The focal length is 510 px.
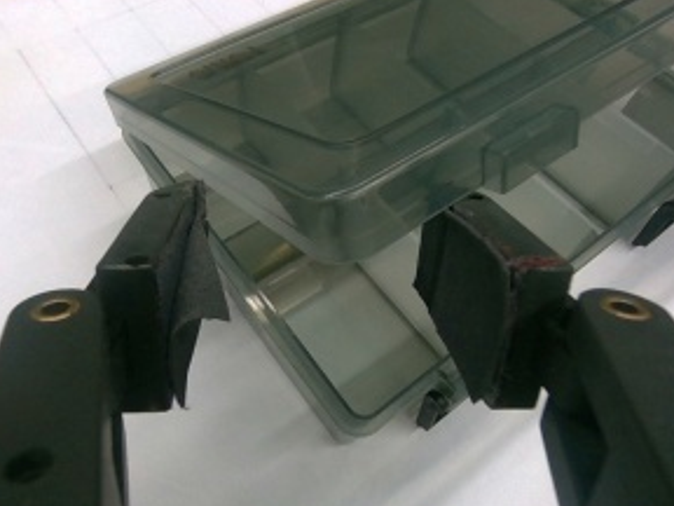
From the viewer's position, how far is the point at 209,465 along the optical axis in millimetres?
151

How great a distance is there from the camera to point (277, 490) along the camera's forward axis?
15.0 cm

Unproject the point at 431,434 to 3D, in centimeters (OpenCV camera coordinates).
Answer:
(3.0, 5.8, 16.5)

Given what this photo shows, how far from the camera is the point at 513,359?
0.087 meters

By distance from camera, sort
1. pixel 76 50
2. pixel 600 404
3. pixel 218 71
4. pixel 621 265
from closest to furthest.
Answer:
pixel 600 404 → pixel 218 71 → pixel 621 265 → pixel 76 50

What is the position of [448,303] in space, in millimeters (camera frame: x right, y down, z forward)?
(21, 10, 102)

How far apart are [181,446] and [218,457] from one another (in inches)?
0.48

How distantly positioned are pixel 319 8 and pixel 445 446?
0.553 feet

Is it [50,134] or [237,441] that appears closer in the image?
[237,441]

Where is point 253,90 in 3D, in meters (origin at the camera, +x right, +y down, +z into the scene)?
(-0.030, -0.058, 0.179)

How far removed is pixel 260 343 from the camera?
6.86 inches

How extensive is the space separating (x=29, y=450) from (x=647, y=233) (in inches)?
8.48

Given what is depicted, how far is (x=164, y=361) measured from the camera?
80 millimetres

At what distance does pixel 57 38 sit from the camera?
0.243 meters

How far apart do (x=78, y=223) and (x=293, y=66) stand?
10.3 cm

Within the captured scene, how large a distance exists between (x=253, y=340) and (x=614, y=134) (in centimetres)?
15.0

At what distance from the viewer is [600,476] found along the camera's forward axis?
0.216 ft

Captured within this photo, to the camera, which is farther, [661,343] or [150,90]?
[150,90]

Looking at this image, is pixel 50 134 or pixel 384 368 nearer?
pixel 384 368

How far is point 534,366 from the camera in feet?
0.288

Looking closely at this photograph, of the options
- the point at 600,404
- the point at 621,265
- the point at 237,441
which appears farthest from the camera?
the point at 621,265

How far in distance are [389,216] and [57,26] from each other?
0.807 feet

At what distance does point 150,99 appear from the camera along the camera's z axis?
0.164 metres
